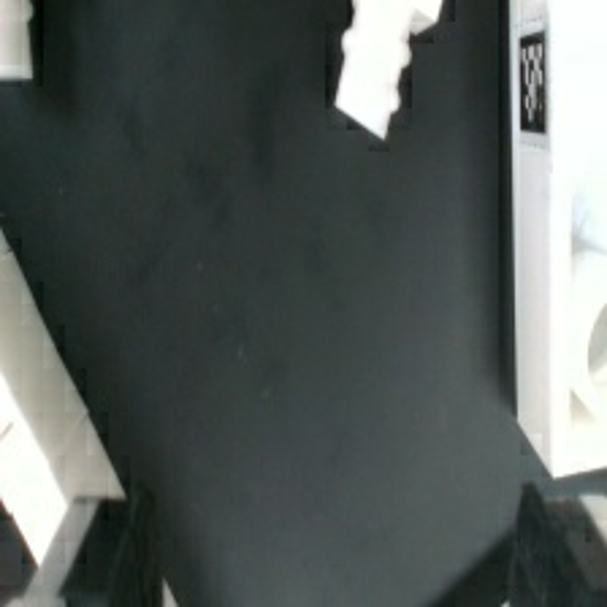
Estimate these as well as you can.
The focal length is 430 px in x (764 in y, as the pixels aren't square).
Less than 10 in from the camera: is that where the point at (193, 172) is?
Yep
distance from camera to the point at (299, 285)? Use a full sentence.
The z-distance from the camera to the point at (299, 285) is 7.2 in.
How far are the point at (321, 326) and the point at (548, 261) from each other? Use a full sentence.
From the point at (321, 326) to the point at (548, 261) it is 3.4 in.
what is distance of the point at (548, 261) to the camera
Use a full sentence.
In camera coordinates, the point at (548, 261) has a depth of 6.1 in.
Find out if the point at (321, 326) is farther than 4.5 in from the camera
Yep
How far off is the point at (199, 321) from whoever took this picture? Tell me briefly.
The scene depth at the point at (199, 321) is 7.2 in.
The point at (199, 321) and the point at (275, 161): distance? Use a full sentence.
Measured point to point, the point at (199, 321) and the point at (275, 161) are 2.0 in apart.
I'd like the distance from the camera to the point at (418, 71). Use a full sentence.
Along the camera's viewing axis, the point at (418, 71) is 6.7 in out.
